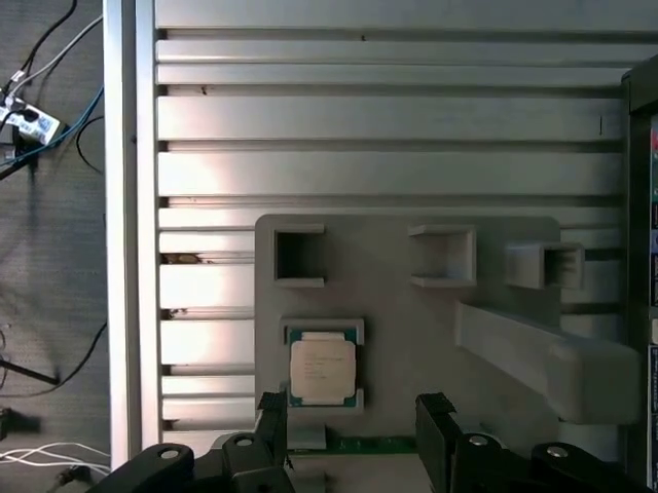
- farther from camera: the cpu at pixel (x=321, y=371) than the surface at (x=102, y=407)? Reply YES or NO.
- NO
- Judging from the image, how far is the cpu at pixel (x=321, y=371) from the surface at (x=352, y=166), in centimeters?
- Roughly 14.2 centimeters in a straight line.
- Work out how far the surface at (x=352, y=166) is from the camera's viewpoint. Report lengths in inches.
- Estimated at 11.4 inches.
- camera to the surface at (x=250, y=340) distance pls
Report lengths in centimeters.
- It's 28.8 centimeters away.
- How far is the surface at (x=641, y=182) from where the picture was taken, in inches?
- Depth: 10.8 inches.
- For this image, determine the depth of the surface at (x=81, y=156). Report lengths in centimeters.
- Roughly 108.0 centimeters from the viewpoint.
